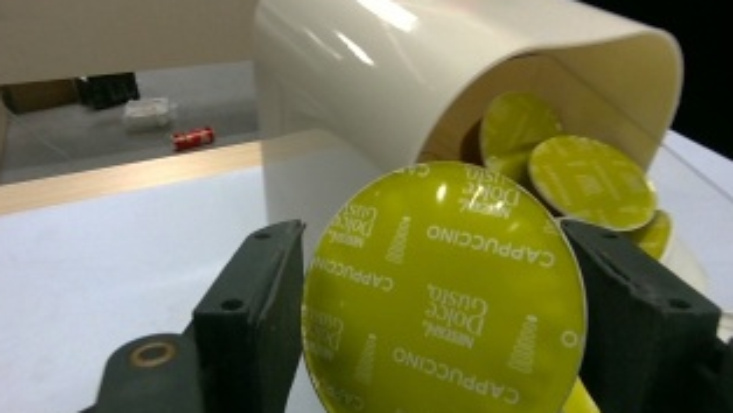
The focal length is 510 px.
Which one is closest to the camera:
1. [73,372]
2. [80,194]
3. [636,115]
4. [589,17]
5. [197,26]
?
[589,17]

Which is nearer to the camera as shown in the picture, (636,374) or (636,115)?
(636,374)

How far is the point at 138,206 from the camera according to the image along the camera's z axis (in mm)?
428

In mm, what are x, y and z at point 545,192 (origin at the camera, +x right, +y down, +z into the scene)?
(70, -5, 195)

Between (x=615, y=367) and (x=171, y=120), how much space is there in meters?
2.079

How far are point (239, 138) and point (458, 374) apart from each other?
188.1 cm

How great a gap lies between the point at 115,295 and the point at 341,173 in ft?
0.757

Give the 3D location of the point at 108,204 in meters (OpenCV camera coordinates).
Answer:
(-0.214, -0.002, 0.431)

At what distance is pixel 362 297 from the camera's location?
3.10 inches

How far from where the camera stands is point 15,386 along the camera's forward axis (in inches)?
11.24

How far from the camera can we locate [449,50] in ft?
0.501

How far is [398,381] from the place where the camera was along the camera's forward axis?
0.075m

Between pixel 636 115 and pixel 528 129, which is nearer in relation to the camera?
pixel 636 115

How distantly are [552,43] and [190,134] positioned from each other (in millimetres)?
1839

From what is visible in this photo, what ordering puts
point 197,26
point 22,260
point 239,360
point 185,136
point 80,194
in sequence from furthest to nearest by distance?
point 185,136 > point 197,26 > point 80,194 > point 22,260 > point 239,360

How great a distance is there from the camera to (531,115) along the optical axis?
236 mm

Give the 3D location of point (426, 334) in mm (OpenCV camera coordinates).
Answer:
(9, 19, 74)

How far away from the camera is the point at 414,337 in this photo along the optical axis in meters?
0.074

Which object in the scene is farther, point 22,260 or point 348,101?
point 22,260

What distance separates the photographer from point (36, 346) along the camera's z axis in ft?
1.012

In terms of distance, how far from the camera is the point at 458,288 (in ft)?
0.239
